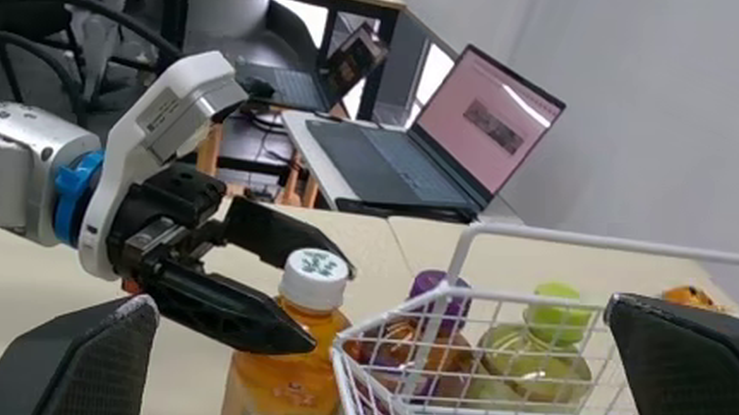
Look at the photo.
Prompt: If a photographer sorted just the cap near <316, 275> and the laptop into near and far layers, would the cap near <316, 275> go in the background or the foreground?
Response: the foreground

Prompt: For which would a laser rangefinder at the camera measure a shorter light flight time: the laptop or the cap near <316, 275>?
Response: the cap

